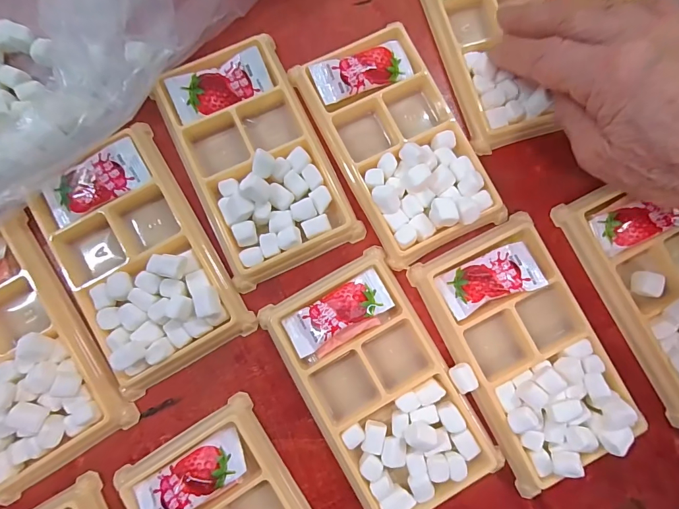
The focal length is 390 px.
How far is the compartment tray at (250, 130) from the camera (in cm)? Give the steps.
Opposite edges: (208, 55), (304, 263)
Actual size ≈ 13.2 cm
Apparent size = √((304 - 208)² + (263 - 55)²) = 229 px
Distance from the camera = focal length × actual size / apparent size = 390 × 13.2 / 229 = 22.5 cm
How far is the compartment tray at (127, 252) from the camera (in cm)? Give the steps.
Opposite edges: (99, 146), (214, 351)
Actual size ≈ 12.6 cm
Apparent size = √((214 - 99)² + (351 - 146)²) = 235 px
Distance from the camera = focal length × actual size / apparent size = 390 × 12.6 / 235 = 20.9 cm
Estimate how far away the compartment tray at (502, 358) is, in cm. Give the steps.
Opposite edges: (442, 253), (561, 481)
Actual size ≈ 13.9 cm
Apparent size = √((561 - 442)² + (481 - 253)²) = 257 px
Distance from the camera = focal length × actual size / apparent size = 390 × 13.9 / 257 = 21.1 cm
